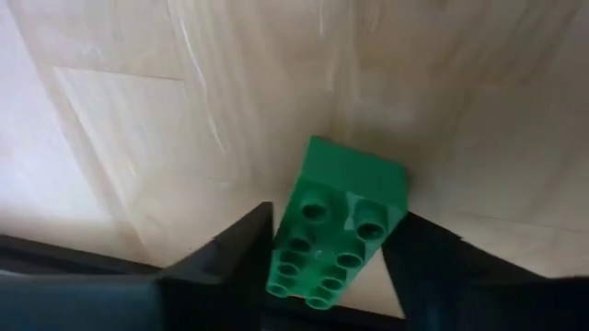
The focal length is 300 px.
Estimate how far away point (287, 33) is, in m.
0.073
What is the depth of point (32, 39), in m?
0.089
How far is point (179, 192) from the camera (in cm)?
12.0
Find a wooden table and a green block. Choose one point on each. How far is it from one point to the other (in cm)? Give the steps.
Wooden table: at (138, 119), depth ~ 10.0 cm
Green block: at (340, 221), depth ~ 8.3 cm
Difference across the image ~ 7.2 cm
Depth difference = 10.0 - 8.3 = 1.7 cm
Total distance = sqrt(difference across the image**2 + depth difference**2) = sqrt(7.2**2 + 1.7**2) = 7.4 cm
